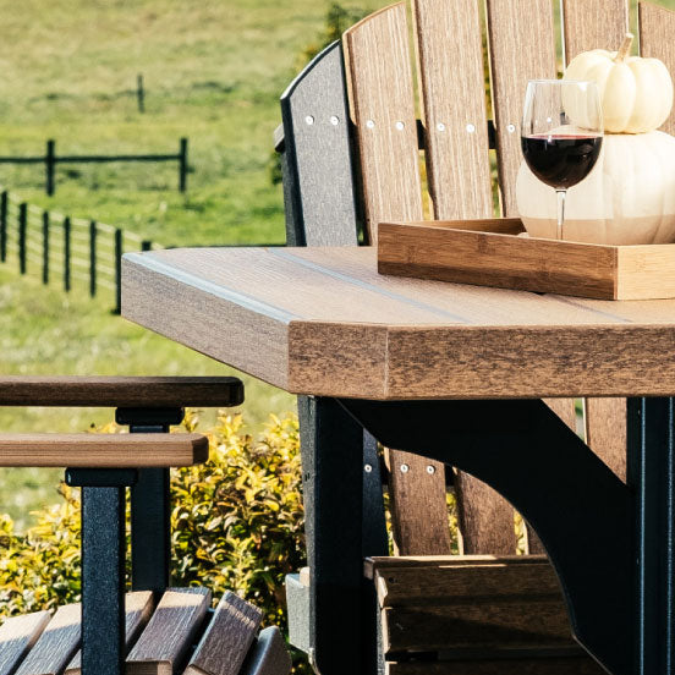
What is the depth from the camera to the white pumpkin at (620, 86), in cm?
475.4
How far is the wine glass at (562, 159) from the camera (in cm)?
452.7
